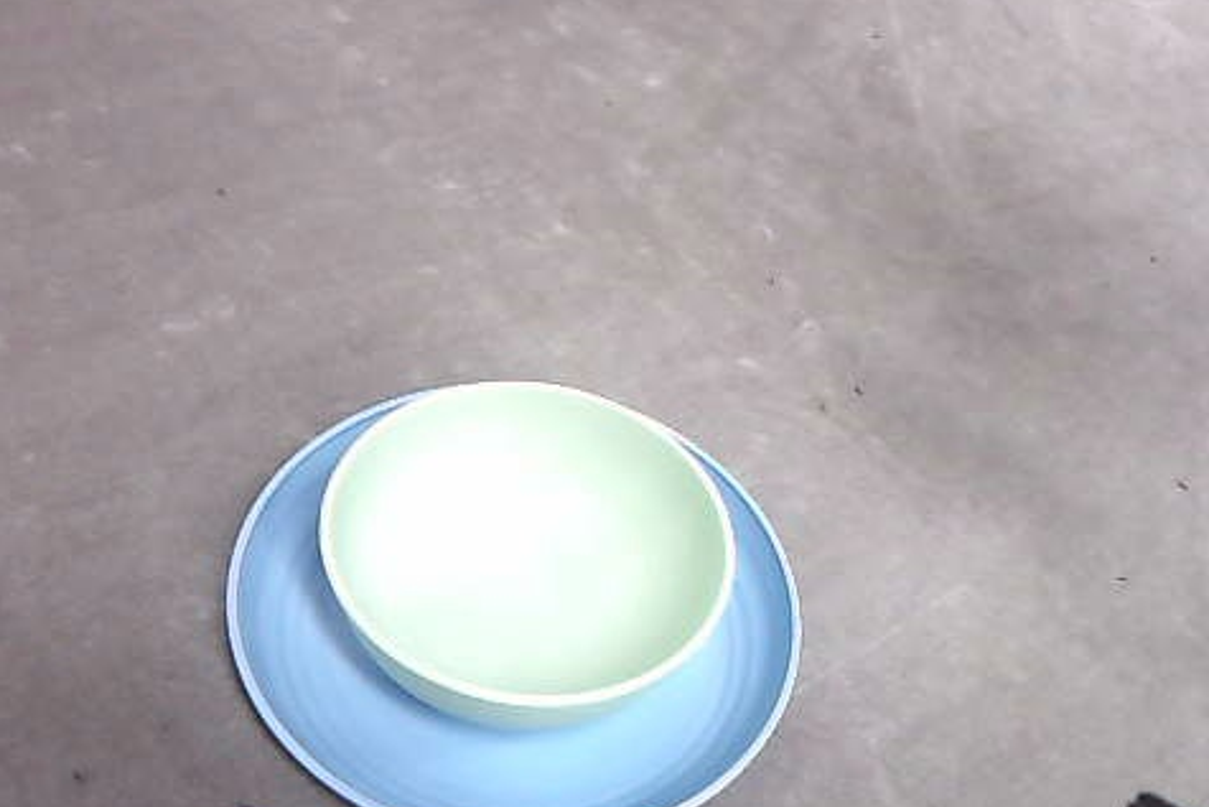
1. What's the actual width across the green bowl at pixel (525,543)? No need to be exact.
138mm.
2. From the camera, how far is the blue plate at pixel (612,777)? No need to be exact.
398mm.
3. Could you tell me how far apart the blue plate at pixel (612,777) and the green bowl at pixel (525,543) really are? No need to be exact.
102mm.
